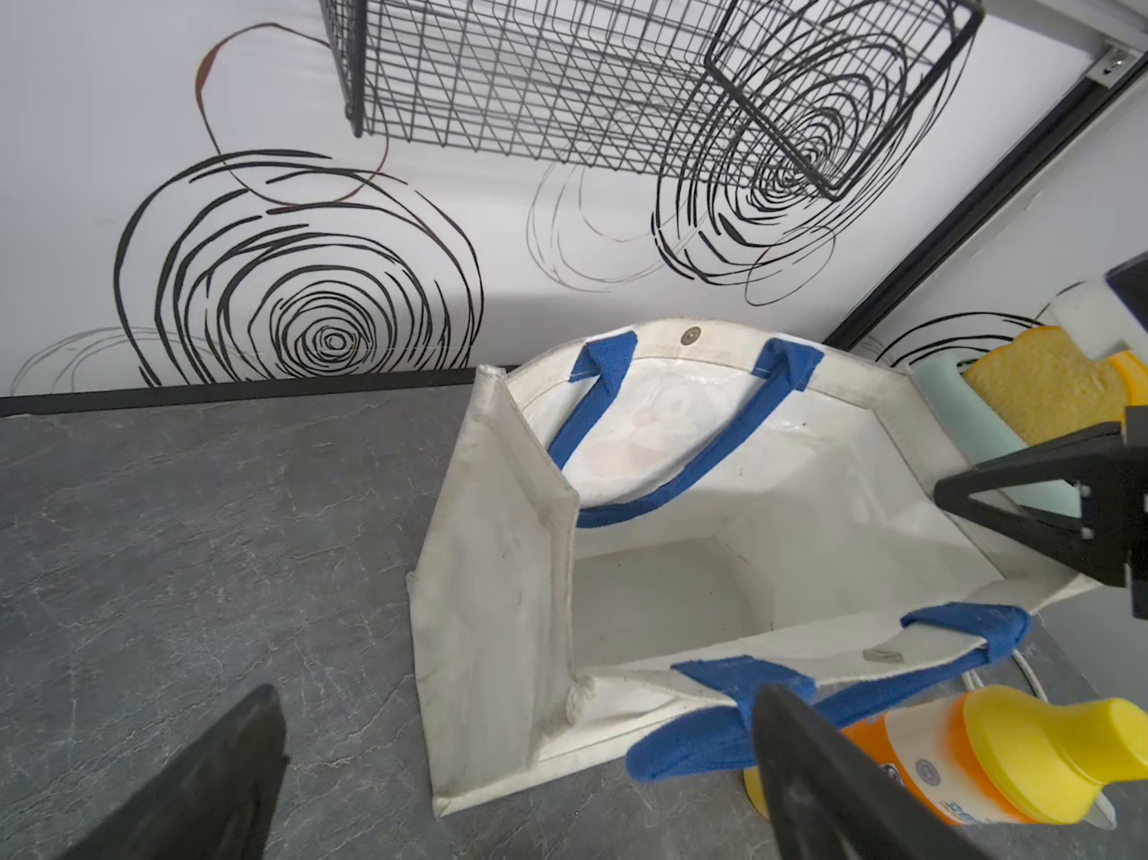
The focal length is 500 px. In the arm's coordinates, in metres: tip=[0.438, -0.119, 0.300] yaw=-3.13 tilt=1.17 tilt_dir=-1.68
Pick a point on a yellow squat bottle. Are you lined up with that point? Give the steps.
Yellow squat bottle: pixel (999, 756)
Where the gripper would land if lowered vertically: (388, 808)
Error right in the image: about 0.267 m
Error up in the image: about 0.012 m
Image right, in the arm's axes = (cos(yaw), sin(yaw)) = (cos(-3.13), sin(-3.13)) = (-1.000, -0.012)
Image up, in the arm's axes = (-sin(yaw), cos(yaw)) = (0.012, -1.000)
Move = error right * image right + error up * image up = 0.267 * (-1.000, -0.012) + 0.012 * (0.012, -1.000) = (-0.267, -0.015) m
New position = tip + move = (0.438, -0.119) + (-0.267, -0.015) = (0.171, -0.134) m
Distance to move = sqrt((-0.267)^2 + (-0.015)^2) = 0.267 m
Lined up (within 0.02 m)? 0.267 >= 0.02, so no
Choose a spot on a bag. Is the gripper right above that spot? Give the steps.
Bag: pixel (741, 546)
Where the gripper would land if lowered vertically: (388, 808)
Error right in the image: about 0.279 m
Error up in the image: about 0.179 m
Image right, in the arm's axes = (cos(yaw), sin(yaw)) = (cos(-3.13), sin(-3.13)) = (-1.000, -0.012)
Image up, in the arm's axes = (-sin(yaw), cos(yaw)) = (0.012, -1.000)
Move = error right * image right + error up * image up = 0.279 * (-1.000, -0.012) + 0.179 * (0.012, -1.000) = (-0.277, -0.182) m
New position = tip + move = (0.438, -0.119) + (-0.277, -0.182) = (0.161, -0.301) m
Distance to move = sqrt((-0.277)^2 + (-0.182)^2) = 0.331 m
Lined up (within 0.02 m)? 0.331 >= 0.02, so no
